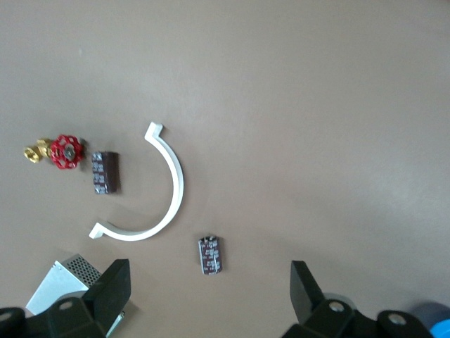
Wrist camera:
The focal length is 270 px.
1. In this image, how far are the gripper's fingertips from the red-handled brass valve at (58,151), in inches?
13 inches in a straight line.
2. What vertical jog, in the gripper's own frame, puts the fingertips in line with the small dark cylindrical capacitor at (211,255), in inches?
Move the gripper 3 inches down.
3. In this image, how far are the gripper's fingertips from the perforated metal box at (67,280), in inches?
14 inches in a straight line.
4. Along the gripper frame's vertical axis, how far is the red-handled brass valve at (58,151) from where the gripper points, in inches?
Shift 3 inches up.
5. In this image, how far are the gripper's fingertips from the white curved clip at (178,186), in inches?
9 inches in a straight line.
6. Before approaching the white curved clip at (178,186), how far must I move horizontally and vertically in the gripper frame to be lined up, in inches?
Shift 2 inches left and 1 inch up.
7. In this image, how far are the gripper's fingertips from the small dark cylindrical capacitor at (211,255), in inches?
9 inches in a straight line.
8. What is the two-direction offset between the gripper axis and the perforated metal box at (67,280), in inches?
It's 9 inches left and 5 inches down.
